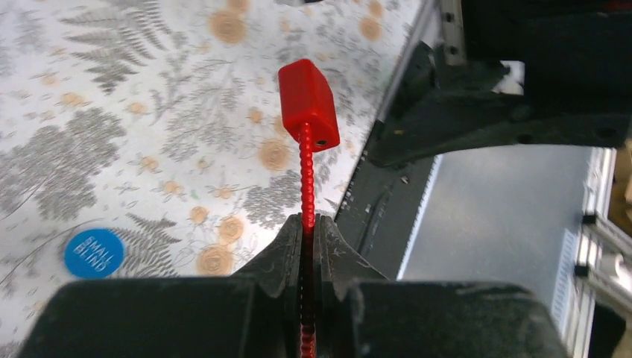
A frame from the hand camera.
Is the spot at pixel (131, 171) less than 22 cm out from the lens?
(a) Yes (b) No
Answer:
(b) No
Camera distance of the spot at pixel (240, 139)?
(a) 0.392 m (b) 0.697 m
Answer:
(a) 0.392 m
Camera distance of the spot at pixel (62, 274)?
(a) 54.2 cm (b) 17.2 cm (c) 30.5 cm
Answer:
(c) 30.5 cm
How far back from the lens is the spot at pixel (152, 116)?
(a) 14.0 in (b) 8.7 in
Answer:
(a) 14.0 in
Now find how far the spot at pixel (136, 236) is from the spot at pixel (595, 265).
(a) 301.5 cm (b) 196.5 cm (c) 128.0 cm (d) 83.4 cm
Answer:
(d) 83.4 cm
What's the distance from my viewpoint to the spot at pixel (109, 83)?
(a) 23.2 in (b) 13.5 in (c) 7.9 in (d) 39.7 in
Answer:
(b) 13.5 in
